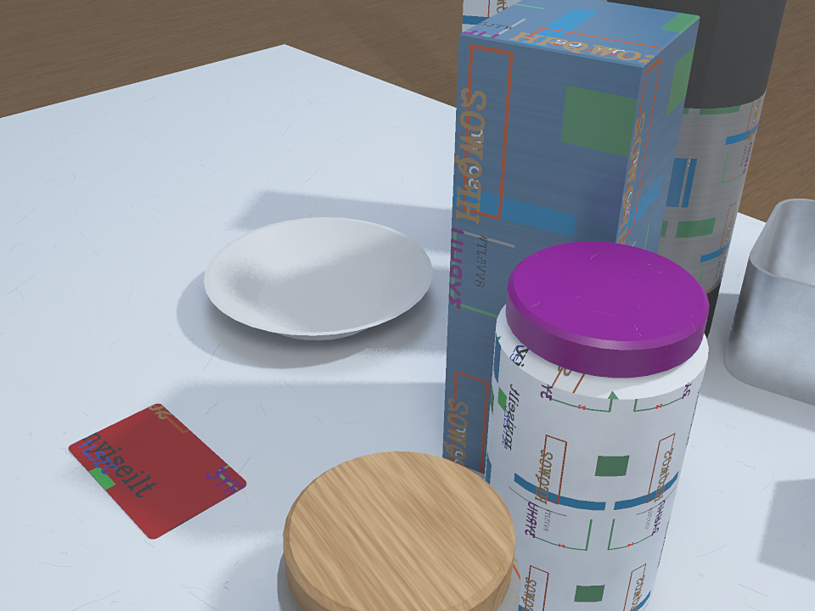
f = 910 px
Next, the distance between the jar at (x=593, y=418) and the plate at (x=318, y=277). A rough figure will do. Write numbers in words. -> three hundred twenty-eight millimetres
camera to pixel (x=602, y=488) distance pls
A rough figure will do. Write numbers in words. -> three hundred twenty-four millimetres
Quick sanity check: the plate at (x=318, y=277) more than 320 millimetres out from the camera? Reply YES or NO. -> YES
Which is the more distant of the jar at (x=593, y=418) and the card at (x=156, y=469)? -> the card
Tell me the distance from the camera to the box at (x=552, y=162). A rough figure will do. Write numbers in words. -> three hundred fifty-three millimetres
